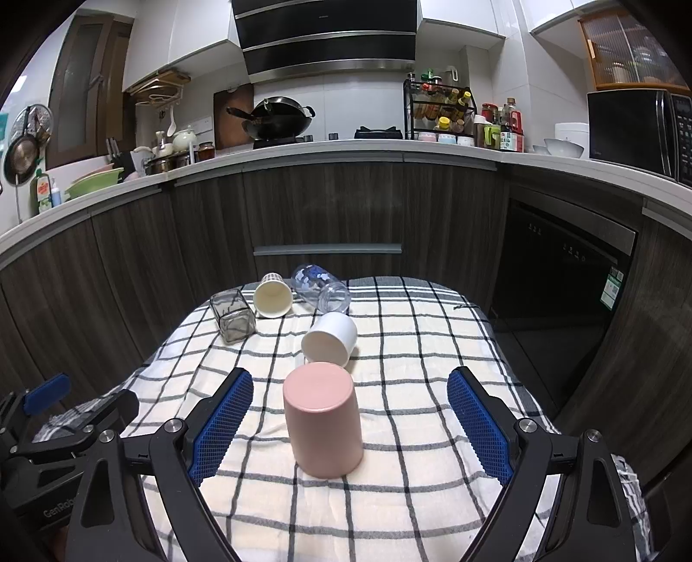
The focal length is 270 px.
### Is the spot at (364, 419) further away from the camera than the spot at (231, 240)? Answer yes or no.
no

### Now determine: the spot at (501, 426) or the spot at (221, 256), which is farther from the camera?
the spot at (221, 256)

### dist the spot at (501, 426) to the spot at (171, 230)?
126.2 centimeters

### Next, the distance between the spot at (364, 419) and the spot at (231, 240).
95.9 centimeters

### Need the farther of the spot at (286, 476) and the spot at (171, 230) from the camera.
the spot at (171, 230)

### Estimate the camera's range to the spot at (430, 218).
92.1 centimeters

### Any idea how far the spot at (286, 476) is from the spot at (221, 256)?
102.2 centimeters

